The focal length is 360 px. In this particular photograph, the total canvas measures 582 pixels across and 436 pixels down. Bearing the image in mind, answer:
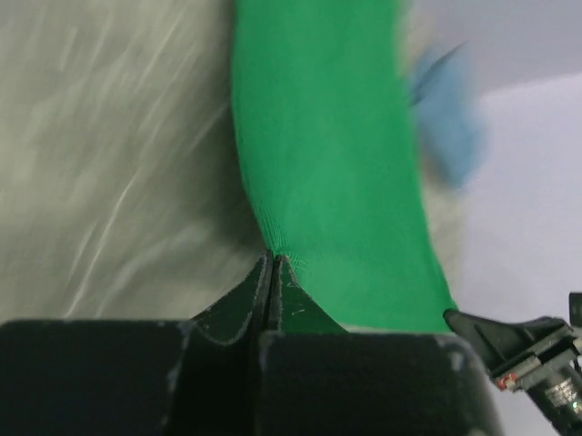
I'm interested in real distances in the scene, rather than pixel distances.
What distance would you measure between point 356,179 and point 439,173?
1.049 ft

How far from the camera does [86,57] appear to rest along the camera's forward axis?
0.858 ft

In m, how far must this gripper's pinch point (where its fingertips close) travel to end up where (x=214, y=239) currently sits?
0.208

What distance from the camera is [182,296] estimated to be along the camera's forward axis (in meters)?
0.327

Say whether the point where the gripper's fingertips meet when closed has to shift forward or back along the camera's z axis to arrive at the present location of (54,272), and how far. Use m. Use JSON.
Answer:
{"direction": "forward", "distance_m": 0.107}

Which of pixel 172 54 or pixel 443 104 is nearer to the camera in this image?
pixel 172 54

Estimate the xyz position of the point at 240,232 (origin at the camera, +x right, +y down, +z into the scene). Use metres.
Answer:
(-0.051, 0.013, 0.367)

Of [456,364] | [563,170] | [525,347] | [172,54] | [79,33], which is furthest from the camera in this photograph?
[563,170]

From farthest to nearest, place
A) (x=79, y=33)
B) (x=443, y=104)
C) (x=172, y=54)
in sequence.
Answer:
(x=443, y=104), (x=172, y=54), (x=79, y=33)

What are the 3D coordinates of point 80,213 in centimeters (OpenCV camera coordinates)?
(-15.7, -0.6, 26.6)

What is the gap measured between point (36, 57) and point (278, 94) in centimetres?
19.7

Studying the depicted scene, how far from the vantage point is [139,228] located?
0.973 feet

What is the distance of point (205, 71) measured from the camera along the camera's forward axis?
1.078 ft

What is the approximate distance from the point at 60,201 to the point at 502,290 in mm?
792

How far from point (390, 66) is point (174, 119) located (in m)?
0.323

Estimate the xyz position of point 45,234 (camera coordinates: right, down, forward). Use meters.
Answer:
(-0.174, 0.010, 0.251)

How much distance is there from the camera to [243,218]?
368mm

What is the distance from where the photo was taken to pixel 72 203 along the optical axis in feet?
0.858

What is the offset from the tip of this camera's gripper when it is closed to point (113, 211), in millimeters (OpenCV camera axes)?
(-134, -25, 132)

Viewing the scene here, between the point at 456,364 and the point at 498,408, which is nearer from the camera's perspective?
the point at 456,364

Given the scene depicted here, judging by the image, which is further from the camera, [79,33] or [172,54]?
[172,54]

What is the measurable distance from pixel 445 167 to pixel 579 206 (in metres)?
0.277

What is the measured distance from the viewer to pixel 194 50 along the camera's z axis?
31.9cm

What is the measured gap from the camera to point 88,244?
27.0 centimetres

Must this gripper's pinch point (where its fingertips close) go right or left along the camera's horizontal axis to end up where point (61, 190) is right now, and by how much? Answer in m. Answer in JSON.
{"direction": "left", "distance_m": 0.160}

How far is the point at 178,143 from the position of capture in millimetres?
315

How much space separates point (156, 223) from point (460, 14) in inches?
23.44
